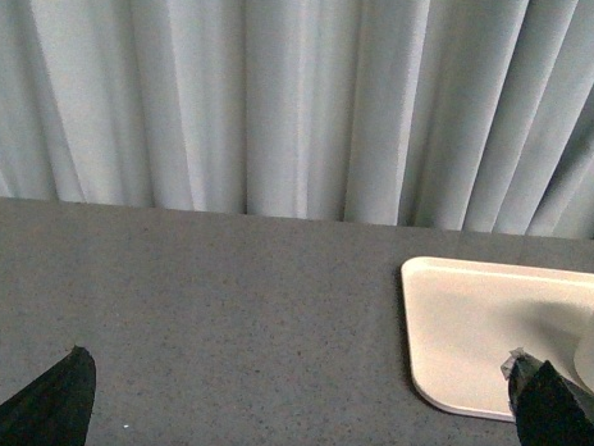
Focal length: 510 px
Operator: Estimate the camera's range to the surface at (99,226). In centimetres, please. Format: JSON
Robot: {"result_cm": 64.5}
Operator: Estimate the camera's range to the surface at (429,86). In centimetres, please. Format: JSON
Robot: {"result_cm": 61.5}
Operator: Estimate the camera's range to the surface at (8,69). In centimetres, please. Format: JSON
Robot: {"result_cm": 61.0}
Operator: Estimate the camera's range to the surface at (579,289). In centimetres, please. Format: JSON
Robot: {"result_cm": 56.2}
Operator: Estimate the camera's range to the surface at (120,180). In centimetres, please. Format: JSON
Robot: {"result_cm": 69.3}
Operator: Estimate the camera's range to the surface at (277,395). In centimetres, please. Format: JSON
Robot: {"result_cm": 39.8}
